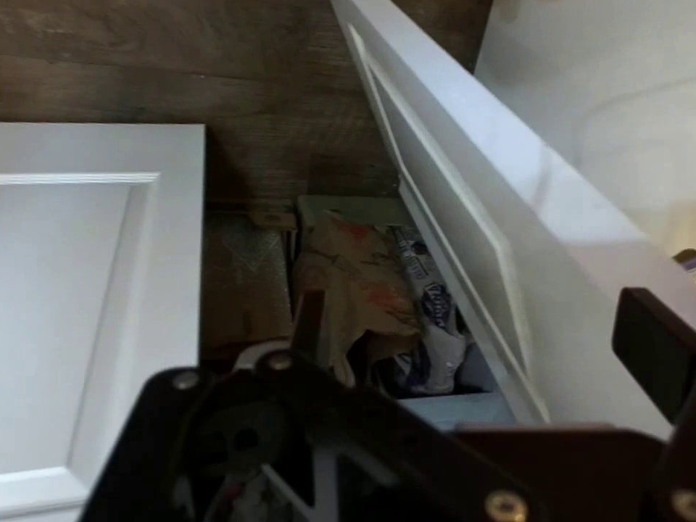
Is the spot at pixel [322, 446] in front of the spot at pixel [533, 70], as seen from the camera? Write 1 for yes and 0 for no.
1
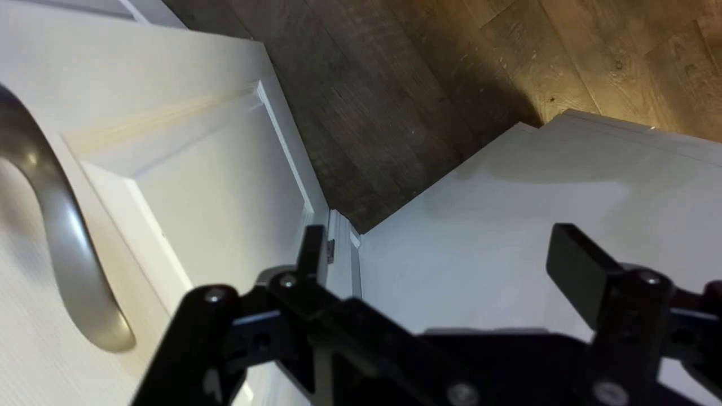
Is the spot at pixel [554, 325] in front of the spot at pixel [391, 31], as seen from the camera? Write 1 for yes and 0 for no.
1
